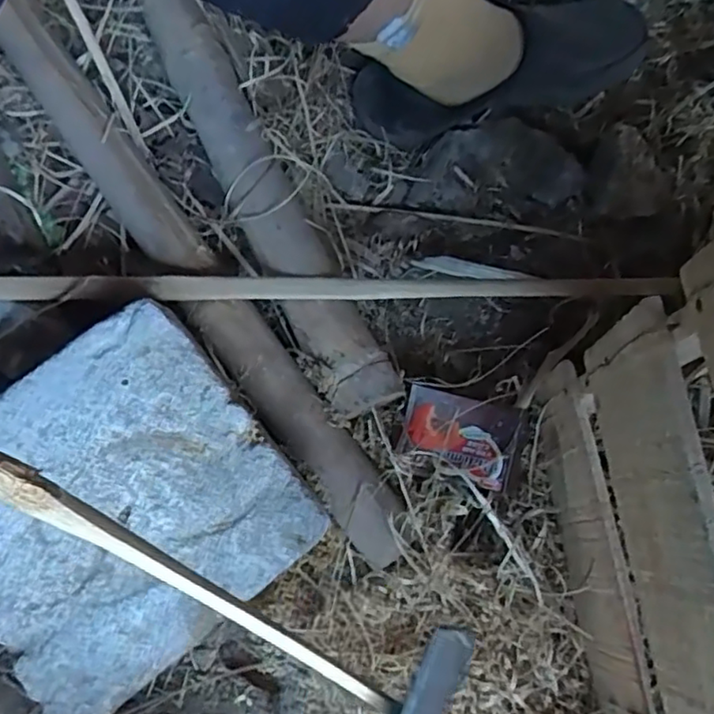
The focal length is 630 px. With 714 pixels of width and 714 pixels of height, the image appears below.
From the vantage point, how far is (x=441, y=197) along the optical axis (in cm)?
57.3

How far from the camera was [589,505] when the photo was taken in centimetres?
41.7

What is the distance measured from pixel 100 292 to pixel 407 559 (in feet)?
0.958

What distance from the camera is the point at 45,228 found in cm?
53.7

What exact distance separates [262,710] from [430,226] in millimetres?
410

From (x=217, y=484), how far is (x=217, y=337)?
13.0 centimetres

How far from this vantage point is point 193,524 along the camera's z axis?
0.383 metres

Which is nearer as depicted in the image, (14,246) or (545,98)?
(14,246)

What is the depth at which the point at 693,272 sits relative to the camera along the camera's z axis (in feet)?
0.854

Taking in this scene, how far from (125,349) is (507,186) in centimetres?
36.0

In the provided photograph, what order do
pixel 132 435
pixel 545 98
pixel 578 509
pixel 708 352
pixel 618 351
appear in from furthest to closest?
pixel 545 98 → pixel 578 509 → pixel 132 435 → pixel 618 351 → pixel 708 352

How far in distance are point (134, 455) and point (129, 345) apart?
0.069m

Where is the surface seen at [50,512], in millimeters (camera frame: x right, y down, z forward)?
(-127, 64, 262)

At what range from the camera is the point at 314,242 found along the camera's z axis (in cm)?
50.2

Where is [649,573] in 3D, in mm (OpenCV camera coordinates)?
(155, 114, 334)

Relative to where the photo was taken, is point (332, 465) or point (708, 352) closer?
point (708, 352)

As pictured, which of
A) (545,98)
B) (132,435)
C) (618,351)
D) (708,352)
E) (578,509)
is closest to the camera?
(708,352)

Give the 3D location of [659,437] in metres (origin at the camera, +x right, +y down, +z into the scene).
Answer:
(0.147, 0.039, 0.307)

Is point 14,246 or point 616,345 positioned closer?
point 616,345

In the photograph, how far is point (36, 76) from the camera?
1.771ft

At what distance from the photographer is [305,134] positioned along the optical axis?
55.5 centimetres

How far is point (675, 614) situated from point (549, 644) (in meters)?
0.130

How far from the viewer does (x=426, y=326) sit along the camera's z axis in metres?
0.555
